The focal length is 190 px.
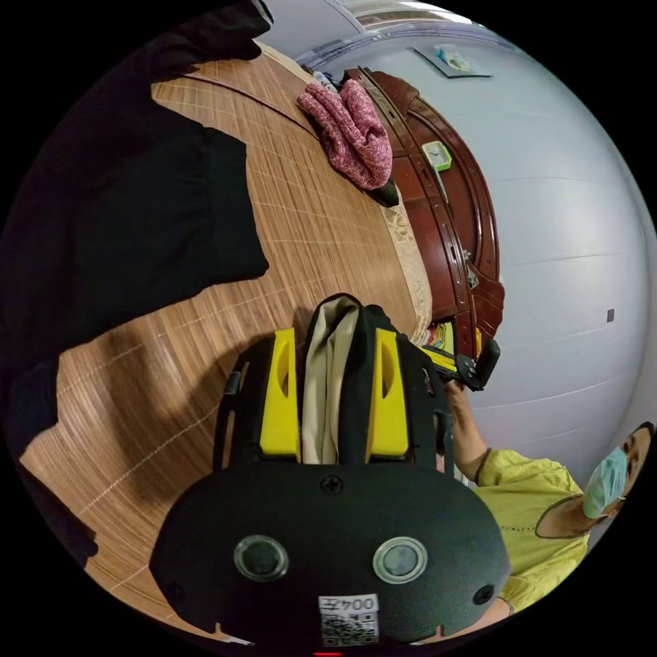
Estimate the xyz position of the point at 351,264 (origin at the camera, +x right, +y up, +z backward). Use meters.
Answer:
(0.045, 0.152, -0.401)

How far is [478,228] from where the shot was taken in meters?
0.878

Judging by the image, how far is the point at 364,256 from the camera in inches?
18.79

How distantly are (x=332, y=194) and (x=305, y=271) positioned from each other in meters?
0.272

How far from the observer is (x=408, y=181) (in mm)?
836

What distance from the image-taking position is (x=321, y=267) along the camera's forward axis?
0.301m

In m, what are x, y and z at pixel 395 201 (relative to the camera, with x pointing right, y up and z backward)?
(0.314, 0.643, -0.771)

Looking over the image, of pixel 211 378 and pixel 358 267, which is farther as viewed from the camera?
pixel 358 267

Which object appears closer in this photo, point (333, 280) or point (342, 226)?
point (333, 280)

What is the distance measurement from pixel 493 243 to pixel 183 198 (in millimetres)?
1454

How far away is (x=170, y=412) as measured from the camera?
0.105 metres

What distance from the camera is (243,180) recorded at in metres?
0.166

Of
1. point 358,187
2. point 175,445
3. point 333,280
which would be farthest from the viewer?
point 358,187

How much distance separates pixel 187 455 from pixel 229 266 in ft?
0.528

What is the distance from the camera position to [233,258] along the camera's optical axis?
15.5 cm

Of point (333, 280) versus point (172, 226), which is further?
point (333, 280)

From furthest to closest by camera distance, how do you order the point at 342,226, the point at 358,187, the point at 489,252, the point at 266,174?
the point at 489,252
the point at 358,187
the point at 342,226
the point at 266,174

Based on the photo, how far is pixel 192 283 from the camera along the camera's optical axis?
0.126 m

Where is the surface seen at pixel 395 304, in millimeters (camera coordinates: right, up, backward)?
(222, 104, -641)

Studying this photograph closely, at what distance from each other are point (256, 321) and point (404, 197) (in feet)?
3.701

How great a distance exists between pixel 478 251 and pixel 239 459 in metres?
1.420

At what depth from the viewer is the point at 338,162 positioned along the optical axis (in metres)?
0.391

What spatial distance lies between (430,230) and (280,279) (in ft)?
3.450
